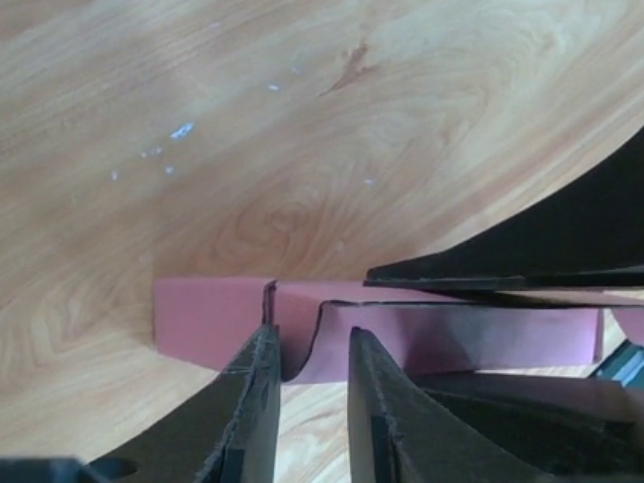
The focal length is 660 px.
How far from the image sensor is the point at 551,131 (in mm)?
316

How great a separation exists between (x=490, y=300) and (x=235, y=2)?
0.132 m

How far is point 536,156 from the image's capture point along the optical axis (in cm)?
31.1

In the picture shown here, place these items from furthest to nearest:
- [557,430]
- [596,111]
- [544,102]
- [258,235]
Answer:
[596,111]
[544,102]
[258,235]
[557,430]

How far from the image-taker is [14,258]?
0.645ft

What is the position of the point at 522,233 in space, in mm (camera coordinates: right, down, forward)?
(43, -2, 140)

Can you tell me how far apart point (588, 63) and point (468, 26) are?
0.081 metres

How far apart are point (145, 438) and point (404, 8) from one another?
0.724 feet

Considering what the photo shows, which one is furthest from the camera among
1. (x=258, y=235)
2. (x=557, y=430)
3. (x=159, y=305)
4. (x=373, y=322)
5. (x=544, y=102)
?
(x=544, y=102)

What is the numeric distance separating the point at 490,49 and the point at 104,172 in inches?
6.91

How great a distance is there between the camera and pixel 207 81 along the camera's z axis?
223 mm

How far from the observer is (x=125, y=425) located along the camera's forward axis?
21.9 centimetres

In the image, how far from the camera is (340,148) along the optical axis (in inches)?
9.98

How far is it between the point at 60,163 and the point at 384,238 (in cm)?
12.8

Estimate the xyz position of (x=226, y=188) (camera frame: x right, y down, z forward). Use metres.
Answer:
(-0.033, -0.018, 0.230)

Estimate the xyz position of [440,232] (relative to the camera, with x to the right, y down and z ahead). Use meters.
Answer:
(0.051, -0.004, 0.285)

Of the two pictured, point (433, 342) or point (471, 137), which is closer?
point (433, 342)

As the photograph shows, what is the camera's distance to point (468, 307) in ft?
0.556

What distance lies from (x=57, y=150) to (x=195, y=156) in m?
0.045

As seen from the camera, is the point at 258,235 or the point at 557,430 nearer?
the point at 557,430

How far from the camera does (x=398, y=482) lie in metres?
0.068

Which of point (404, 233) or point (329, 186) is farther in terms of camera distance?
point (404, 233)

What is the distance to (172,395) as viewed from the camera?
227 mm
